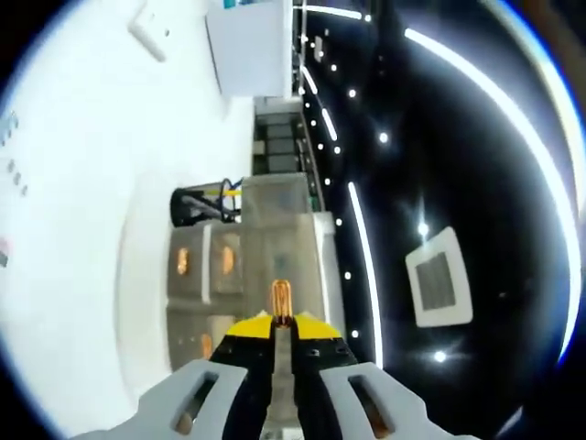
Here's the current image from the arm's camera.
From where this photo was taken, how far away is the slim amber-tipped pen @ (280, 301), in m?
0.118
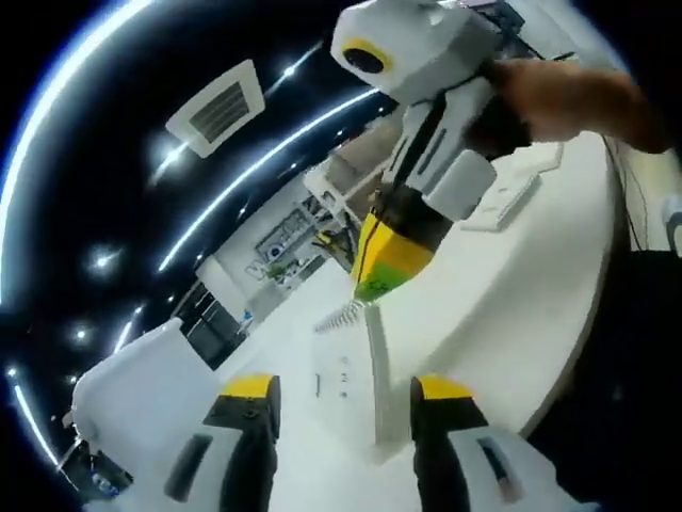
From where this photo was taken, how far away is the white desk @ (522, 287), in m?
0.125
